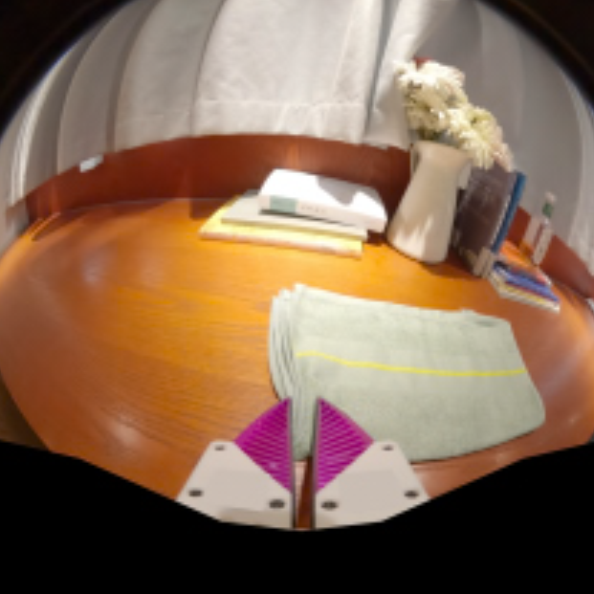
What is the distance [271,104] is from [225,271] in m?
0.34

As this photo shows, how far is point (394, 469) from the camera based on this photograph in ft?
0.24

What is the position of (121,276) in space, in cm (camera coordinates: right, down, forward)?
(-27.4, -3.3, 32.1)

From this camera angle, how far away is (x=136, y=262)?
0.35 m

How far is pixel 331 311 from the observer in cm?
29.3

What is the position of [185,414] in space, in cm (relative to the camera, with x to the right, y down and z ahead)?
(-9.8, 10.1, 18.5)

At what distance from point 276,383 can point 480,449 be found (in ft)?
0.73

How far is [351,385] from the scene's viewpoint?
0.22 metres

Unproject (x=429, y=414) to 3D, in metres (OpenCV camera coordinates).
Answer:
(0.126, 0.112, 0.196)

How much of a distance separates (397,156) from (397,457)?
0.57m

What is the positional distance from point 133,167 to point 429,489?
2.925ft

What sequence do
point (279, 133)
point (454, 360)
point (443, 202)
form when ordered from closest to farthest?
point (454, 360)
point (443, 202)
point (279, 133)

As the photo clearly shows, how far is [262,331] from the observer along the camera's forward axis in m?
0.27

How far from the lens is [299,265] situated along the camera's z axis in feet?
1.22

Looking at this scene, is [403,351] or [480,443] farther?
[403,351]

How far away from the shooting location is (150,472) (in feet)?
0.45

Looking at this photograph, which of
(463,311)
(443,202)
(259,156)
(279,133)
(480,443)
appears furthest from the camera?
(259,156)

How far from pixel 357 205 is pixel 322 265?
143mm

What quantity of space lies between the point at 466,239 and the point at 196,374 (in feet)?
1.83

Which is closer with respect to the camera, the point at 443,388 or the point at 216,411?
the point at 216,411

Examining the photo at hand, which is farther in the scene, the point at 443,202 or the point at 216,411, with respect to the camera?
the point at 443,202

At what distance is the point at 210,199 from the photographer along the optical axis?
1.889 feet

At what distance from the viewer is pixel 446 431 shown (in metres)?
0.18
